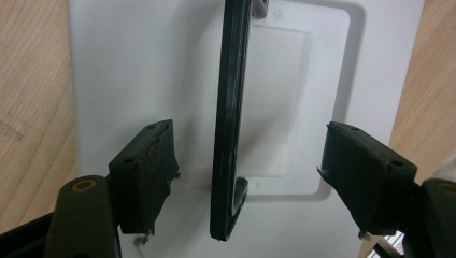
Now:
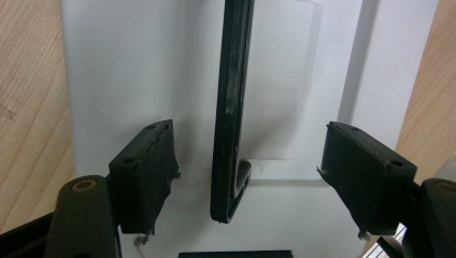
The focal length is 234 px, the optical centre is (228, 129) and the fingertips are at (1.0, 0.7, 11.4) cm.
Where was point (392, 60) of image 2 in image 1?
[378, 81]
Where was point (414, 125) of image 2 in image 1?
[402, 139]
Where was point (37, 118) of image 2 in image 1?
[43, 139]
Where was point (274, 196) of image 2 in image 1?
[271, 209]
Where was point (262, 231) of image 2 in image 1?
[260, 243]
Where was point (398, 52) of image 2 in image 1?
[383, 73]
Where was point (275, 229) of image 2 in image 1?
[272, 241]
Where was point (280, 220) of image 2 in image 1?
[276, 232]
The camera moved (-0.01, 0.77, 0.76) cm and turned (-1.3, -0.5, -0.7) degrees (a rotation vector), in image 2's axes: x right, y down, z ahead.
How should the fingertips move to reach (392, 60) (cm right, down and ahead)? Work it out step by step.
Same point in image 1: (378, 81)
Lens distortion: small
Corrected for the turn = (378, 81) rotated by (1.3, 0.5, 0.7) degrees = (382, 77)
Parallax in y = 77 - 60 = 17 px
Pixels from centre = 77 - 129 = -52 px
Depth = (focal length * move down - pixels from centre * move ahead) / parallax = (234 * 0.77 - (-52) * 0.76) / 17 = (180.18 - (-39.52)) / 17 = 219.7 / 17 = 12.9 cm
Right of the camera = (x - centre x) * depth / focal length = (392 - 228) * 12.9 / 234 = 9.0 cm
Down from the camera = (y - centre y) * depth / focal length = (60 - 129) * 12.9 / 234 = -3.8 cm
Offset = (right, down, depth) - fingertips = (9.0, -3.8, 12.9) - (1.0, 0.7, 11.4) = (8.0, -4.5, 1.5) cm
Between the fingers? no
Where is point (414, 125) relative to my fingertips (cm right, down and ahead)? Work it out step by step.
Same point in image 1: (402, 139)
Lens distortion: small
Corrected for the turn = (402, 139) rotated by (1.3, 0.5, 0.7) degrees = (405, 136)
Parallax in y = 136 - 125 = 11 px
Pixels from centre = 136 - 129 = 7 px
Depth = (focal length * move down - pixels from centre * move ahead) / parallax = (234 * 0.77 - 7 * 0.76) / 11 = (180.18 - 5.32) / 11 = 174.86 / 11 = 15.9 cm
Right of the camera: about 12.8 cm
Down from the camera: about -0.3 cm
Offset = (right, down, depth) - fingertips = (12.8, -0.3, 15.9) - (1.0, 0.7, 11.4) = (11.8, -1.0, 4.5) cm
Between the fingers? no
